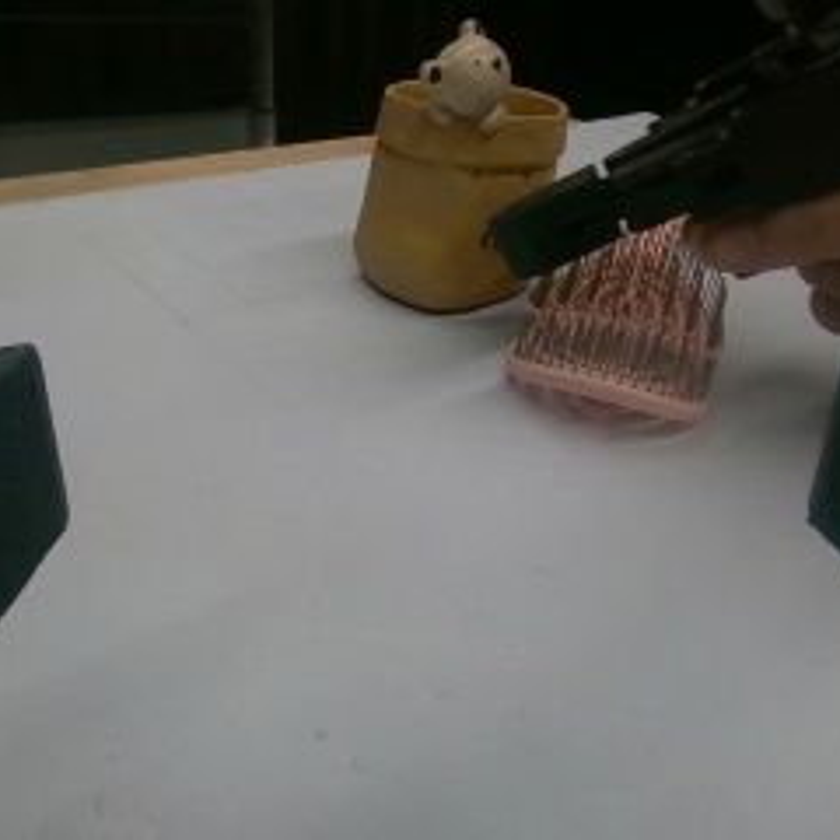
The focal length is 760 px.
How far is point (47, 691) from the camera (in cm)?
15.4
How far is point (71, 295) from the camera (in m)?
0.297
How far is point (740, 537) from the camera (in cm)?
21.6
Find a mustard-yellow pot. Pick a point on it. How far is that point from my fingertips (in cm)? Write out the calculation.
Where the fingertips would meet: pixel (434, 388), depth ~ 10.8 cm
Mustard-yellow pot: pixel (453, 194), depth ~ 28.7 cm
Ahead = object depth - fingertip depth = 28.7 - 10.8 = 17.9 cm
Right of the fingertips ~ 1.5 cm
Down from the fingertips ~ -8.1 cm
Distance = sqrt(ahead**2 + right**2 + down**2) = sqrt(17.9**2 + 1.5**2 + (-8.1)**2) = 19.7 cm
